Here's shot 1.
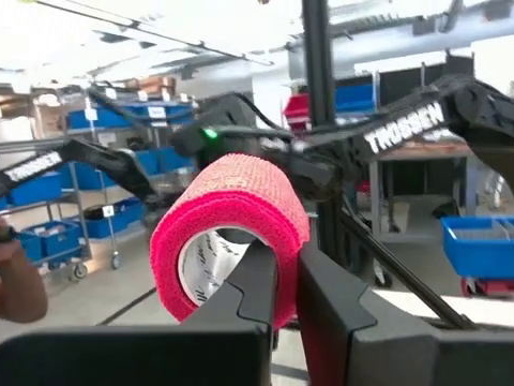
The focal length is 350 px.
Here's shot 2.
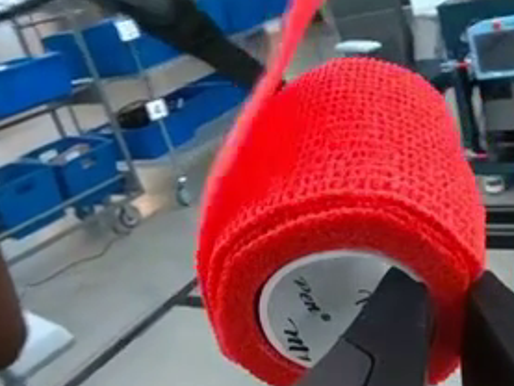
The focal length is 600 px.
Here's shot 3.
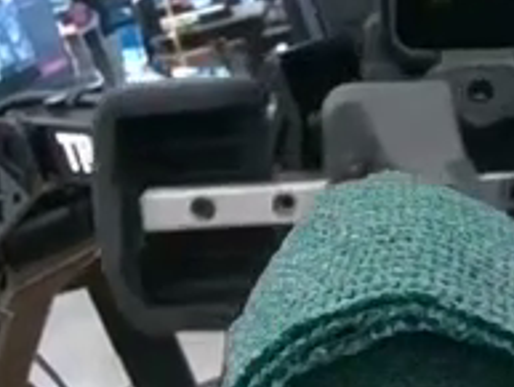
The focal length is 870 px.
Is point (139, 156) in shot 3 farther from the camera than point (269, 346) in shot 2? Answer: Yes.
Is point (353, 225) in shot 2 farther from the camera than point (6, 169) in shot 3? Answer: No.
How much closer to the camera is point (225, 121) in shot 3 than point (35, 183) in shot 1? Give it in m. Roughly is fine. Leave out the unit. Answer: 2.6
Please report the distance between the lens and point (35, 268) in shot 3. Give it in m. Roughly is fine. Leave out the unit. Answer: 0.6
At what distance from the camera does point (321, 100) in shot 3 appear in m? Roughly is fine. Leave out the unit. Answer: 0.3
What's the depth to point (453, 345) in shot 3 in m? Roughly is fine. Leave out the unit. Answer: 0.1
